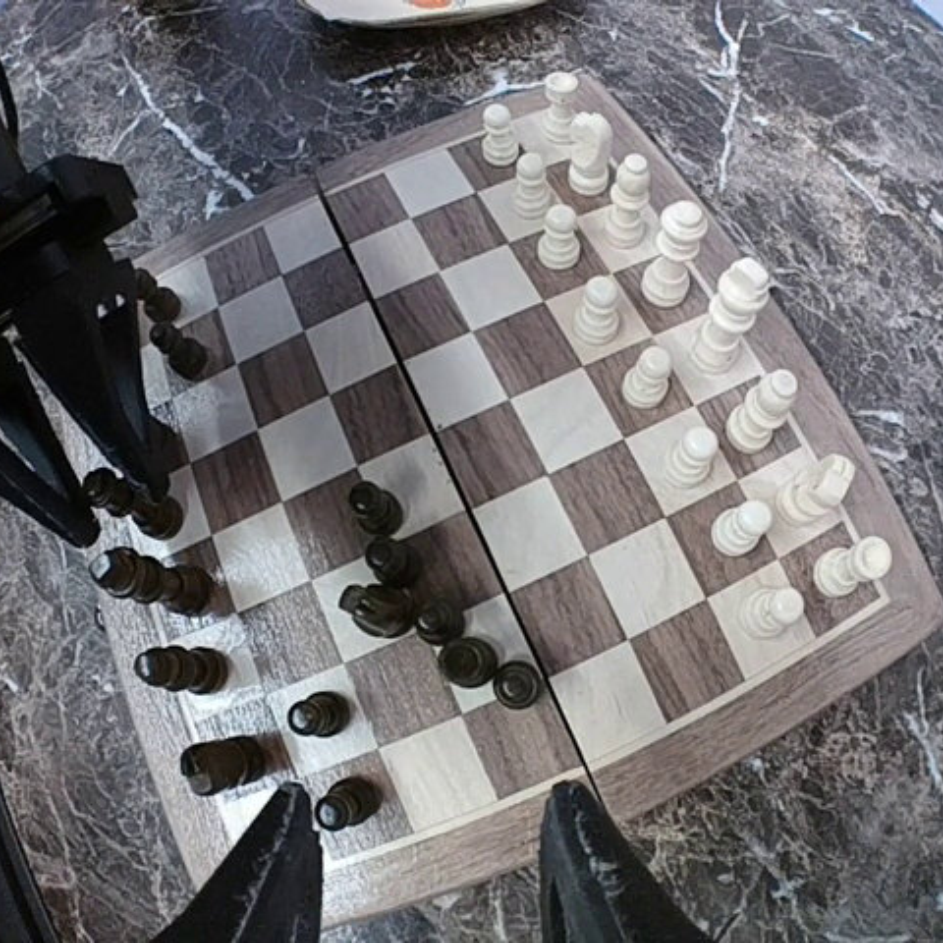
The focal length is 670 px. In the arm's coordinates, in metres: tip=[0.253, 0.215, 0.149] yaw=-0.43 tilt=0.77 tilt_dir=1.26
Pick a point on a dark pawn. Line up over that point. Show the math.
Dark pawn: pixel (352, 800)
Going straight down, the gripper lands at: (474, 750)
Error right in the image ≈ -0.037 m
Error up in the image ≈ -0.016 m
Image right, in the arm's axes = (cos(yaw), sin(yaw)) = (cos(-0.43), sin(-0.43)) = (0.909, -0.417)
Image up, in the arm's axes = (-sin(yaw), cos(yaw)) = (0.417, 0.909)
Move = error right × image right + error up × image up = -0.037 × (0.909, -0.417) + (-0.016) × (0.417, 0.909) = (-0.040, 0.001) m
Goal = tip + move = (0.253, 0.215) + (-0.040, 0.001) = (0.213, 0.216) m
Distance to move = √((-0.040)² + 0.001²) = 0.040 m
Already lined up (within 0.02 m)? 0.040 ≥ 0.02, so no
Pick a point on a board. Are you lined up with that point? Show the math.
Board: pixel (378, 315)
Going straight down, the gripper lands at: (474, 750)
Error right in the image ≈ -0.034 m
Error up in the image ≈ 0.158 m
Image right, in the arm's axes = (cos(yaw), sin(yaw)) = (cos(-0.43), sin(-0.43)) = (0.909, -0.417)
Image up, in the arm's axes = (-sin(yaw), cos(yaw)) = (0.417, 0.909)
Move = error right × image right + error up × image up = -0.034 × (0.909, -0.417) + 0.158 × (0.417, 0.909) = (0.035, 0.158) m
Goal = tip + move = (0.253, 0.215) + (0.035, 0.158) = (0.288, 0.373) m
Distance to move = √(0.035² + 0.158²) = 0.162 m
Lined up (within 0.02 m)? 0.162 ≥ 0.02, so no
